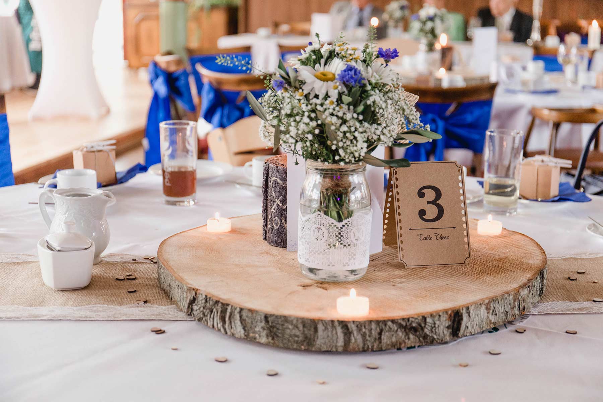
depth margin the blue napkin at x=563, y=193 over the wildflower bouquet at x=337, y=105 (metres):
0.67
depth margin the white paper card at x=296, y=189 over point x=310, y=330 (metres):
0.22
depth margin point x=268, y=232 over point x=271, y=293 (metres):
0.20
depth of the glass mason jar vase at x=333, y=221 (metres):
1.27
